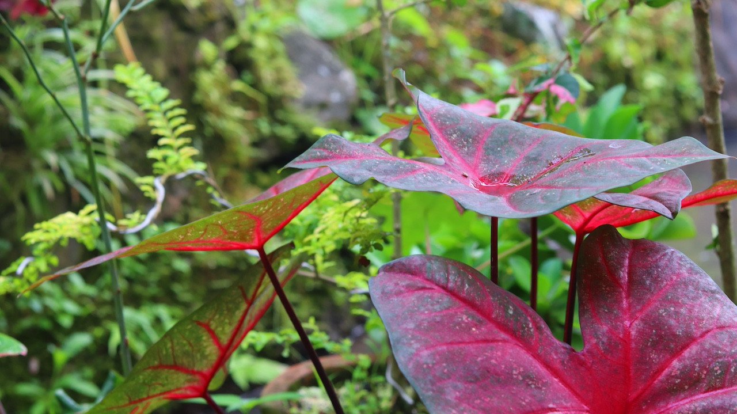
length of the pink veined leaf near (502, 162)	0.237 metres
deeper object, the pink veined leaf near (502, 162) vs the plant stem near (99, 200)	the plant stem
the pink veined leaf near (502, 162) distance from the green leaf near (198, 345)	0.236 metres
